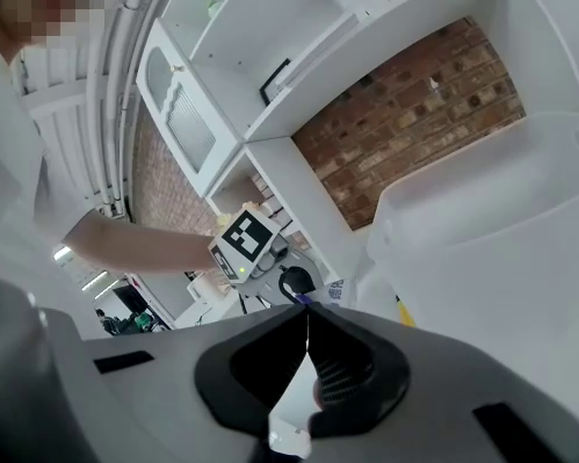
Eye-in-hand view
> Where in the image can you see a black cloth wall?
I'd need a view that shows the black cloth wall, and this one doesn't.
> Which one is less deep in the scene, the spot at pixel (192,95) or the spot at pixel (221,197)? Tell me briefly.
The spot at pixel (192,95) is closest.
> Estimate how far from the lens the brick wall located at (412,115) is. Tell me briefly.
Somewhere near 40 centimeters.
> Report the depth value at the spot at pixel (190,89). Tell me briefly.
It's about 37 centimeters away.
